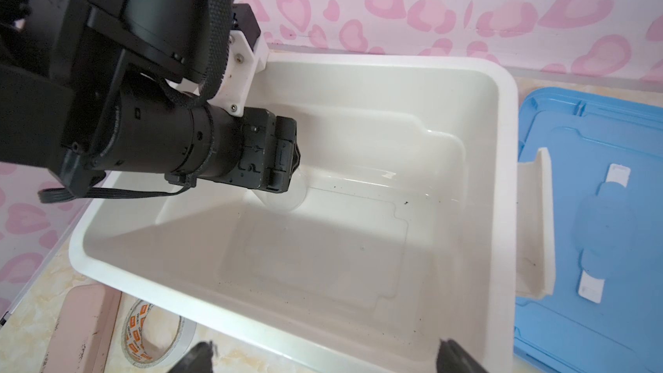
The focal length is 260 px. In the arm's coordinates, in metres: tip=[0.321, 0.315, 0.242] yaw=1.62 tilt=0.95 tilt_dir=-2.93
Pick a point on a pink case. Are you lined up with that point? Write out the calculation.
Pink case: pixel (68, 357)
Where the gripper would land if lowered vertically: (344, 353)
Gap right in the picture ≈ -0.375 m
Gap up in the picture ≈ -0.005 m
Picture right, in the arm's axes = (cos(yaw), sin(yaw)) = (cos(1.62), sin(1.62)) = (-0.049, 0.999)
Picture up, in the arm's axes = (-sin(yaw), cos(yaw)) = (-0.999, -0.049)
Move = gap right × picture right + gap up × picture up = -0.375 × (-0.049, 0.999) + (-0.005) × (-0.999, -0.049) = (0.023, -0.374) m
Goal = tip + move = (0.321, 0.315) + (0.023, -0.374) = (0.344, -0.059) m
Distance to move = √(0.023² + (-0.374)²) = 0.375 m
Lined up (within 0.02 m)? 0.375 ≥ 0.02, so no
